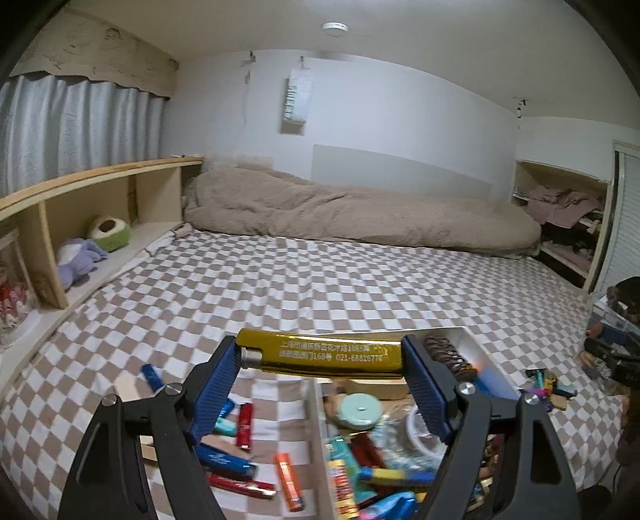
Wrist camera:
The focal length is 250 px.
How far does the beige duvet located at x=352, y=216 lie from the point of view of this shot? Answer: 103.5 cm
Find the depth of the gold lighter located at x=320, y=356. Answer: 10.1 cm
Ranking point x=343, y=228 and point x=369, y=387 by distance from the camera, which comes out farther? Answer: Point x=343, y=228
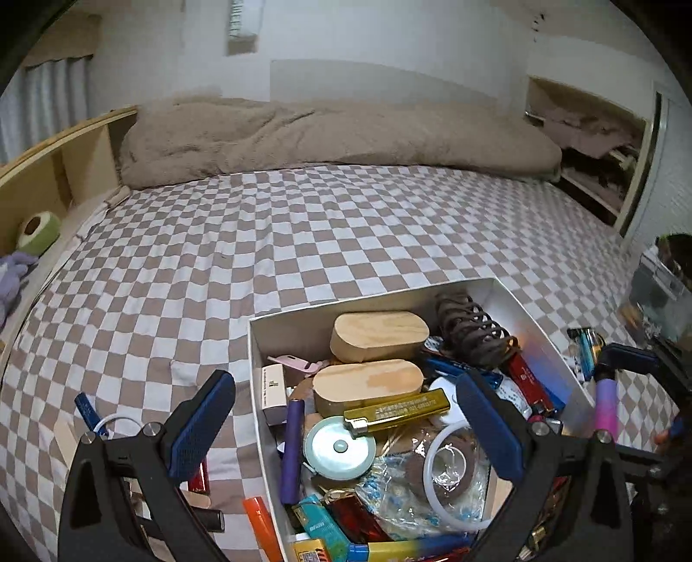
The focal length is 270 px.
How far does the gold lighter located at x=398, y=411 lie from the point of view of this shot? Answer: 17.2 cm
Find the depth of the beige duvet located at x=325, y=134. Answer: 77.6 cm
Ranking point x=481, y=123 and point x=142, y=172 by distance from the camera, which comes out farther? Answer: Point x=481, y=123
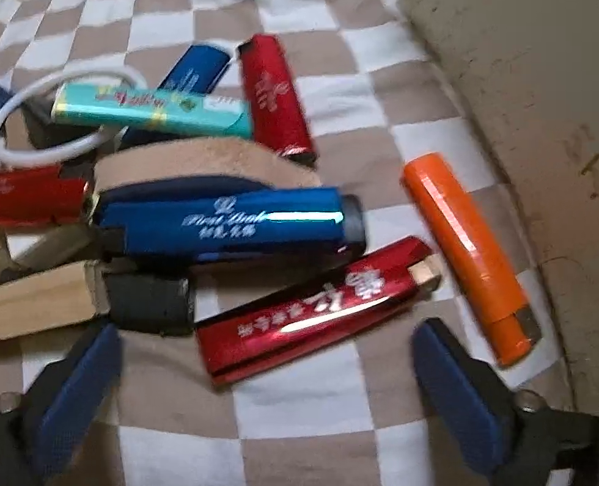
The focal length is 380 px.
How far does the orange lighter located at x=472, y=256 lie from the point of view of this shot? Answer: 12.1 cm
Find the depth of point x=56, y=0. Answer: 20.3 cm
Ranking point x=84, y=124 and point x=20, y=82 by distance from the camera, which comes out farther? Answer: Point x=20, y=82
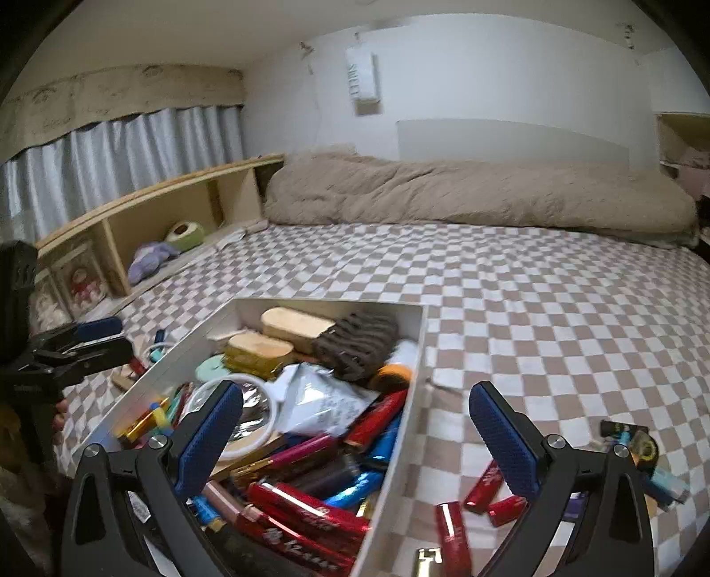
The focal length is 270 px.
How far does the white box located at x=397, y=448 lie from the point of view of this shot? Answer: 14.1 cm
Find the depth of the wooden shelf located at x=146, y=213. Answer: 78.9 cm
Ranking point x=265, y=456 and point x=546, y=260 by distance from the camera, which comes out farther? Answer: Point x=546, y=260
